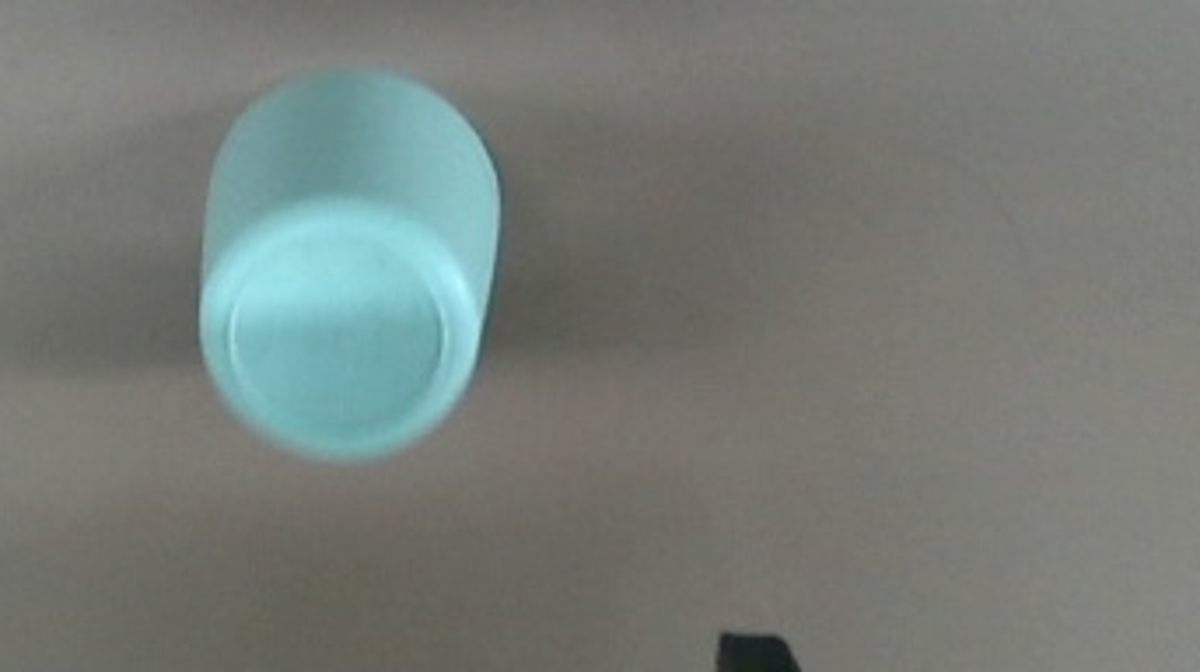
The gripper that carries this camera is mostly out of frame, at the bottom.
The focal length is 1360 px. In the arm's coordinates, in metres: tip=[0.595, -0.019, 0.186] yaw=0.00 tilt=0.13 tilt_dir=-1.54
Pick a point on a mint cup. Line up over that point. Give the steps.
Mint cup: pixel (355, 187)
Spot straight below the gripper: (359, 339)
Error right in the image ≈ -0.001 m
Error up in the image ≈ 0.027 m
Image right, in the arm's axes = (cos(yaw), sin(yaw)) = (cos(0.00), sin(0.00)) = (1.000, 0.000)
Image up, in the arm's axes = (-sin(yaw), cos(yaw)) = (0.000, 1.000)
Move = error right * image right + error up * image up = -0.001 * (1.000, 0.000) + 0.027 * (0.000, 1.000) = (-0.001, 0.027) m
Goal = tip + move = (0.595, -0.019) + (-0.001, 0.027) = (0.594, 0.008) m
Distance to move = sqrt((-0.001)^2 + 0.027^2) = 0.027 m
Lined up already (within 0.02 m)? 0.027 >= 0.02, so no
